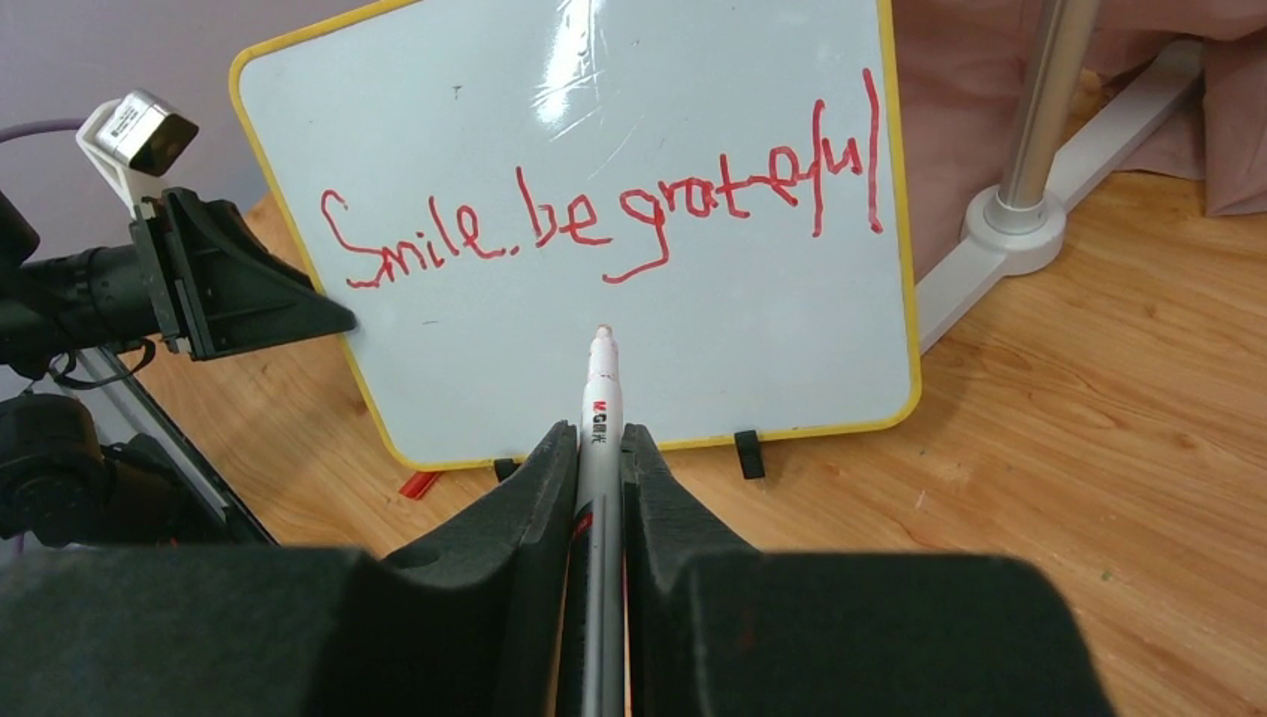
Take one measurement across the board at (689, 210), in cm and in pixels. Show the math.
Real size ≈ 34.9 cm
Opposite edges: (301, 245), (905, 192)
Apparent size = √((905 − 301)² + (245 − 192)²) = 606 px
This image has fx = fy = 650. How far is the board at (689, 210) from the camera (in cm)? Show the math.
Depth = focal length × real size / apparent size = 650 × 34.9 / 606 = 37.4 cm
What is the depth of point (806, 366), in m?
0.357
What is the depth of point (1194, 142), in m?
0.415
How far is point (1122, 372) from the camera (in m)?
0.366
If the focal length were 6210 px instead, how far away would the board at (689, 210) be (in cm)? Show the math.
Depth = focal length × real size / apparent size = 6210 × 34.9 / 606 = 357.6 cm
